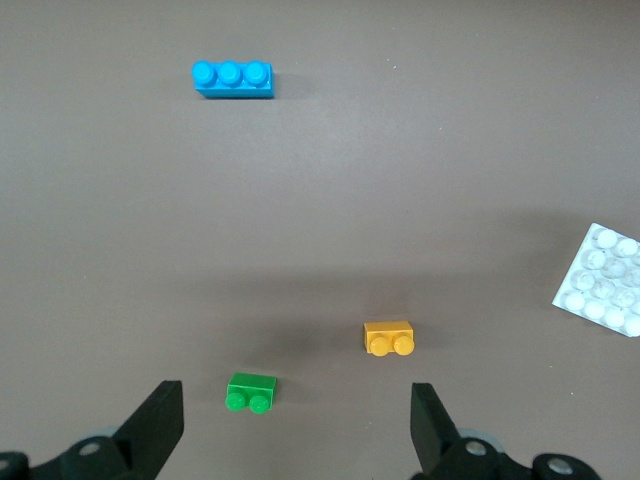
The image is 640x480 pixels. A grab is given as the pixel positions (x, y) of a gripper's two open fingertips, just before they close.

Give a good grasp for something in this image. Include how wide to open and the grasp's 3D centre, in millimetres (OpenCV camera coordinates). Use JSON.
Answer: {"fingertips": [[225, 392], [281, 389]], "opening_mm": 79, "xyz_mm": [-98, 207, 544]}

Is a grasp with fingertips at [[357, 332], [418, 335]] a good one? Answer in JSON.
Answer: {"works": true}

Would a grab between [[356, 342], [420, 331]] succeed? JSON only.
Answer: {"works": true}

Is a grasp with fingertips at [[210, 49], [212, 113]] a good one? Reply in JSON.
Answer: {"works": true}

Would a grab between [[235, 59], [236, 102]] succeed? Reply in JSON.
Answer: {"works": true}

